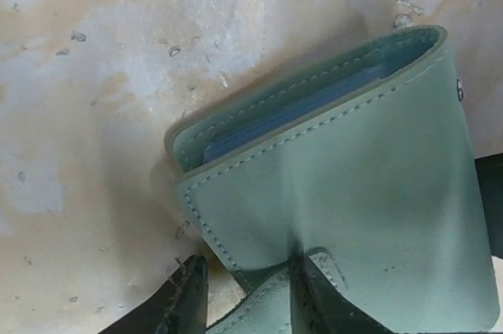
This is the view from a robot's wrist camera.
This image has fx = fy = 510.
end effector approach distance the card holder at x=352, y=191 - 0.009 m
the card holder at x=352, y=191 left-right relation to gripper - right
